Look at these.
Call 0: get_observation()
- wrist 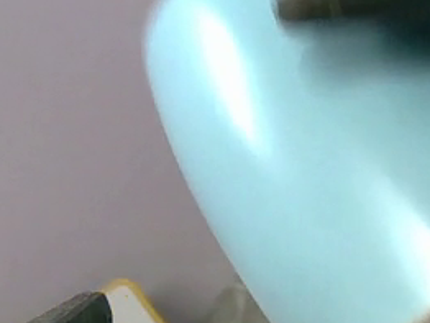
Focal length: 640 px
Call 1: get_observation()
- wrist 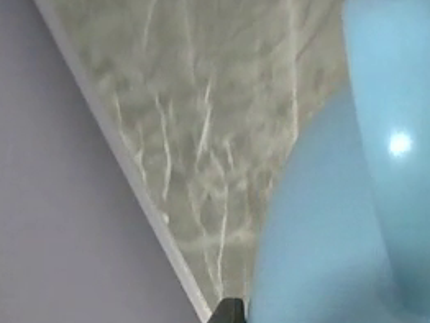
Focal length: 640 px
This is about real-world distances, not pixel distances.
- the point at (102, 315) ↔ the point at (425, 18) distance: 303 mm
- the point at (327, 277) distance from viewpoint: 92 mm
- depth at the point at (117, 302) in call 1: 357 mm
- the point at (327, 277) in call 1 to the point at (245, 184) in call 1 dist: 232 mm
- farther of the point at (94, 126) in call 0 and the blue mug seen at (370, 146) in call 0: the point at (94, 126) in call 0
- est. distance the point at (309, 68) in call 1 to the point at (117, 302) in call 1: 168 mm
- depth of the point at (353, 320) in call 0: 121 mm
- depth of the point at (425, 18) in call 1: 72 mm
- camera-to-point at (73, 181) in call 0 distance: 681 mm
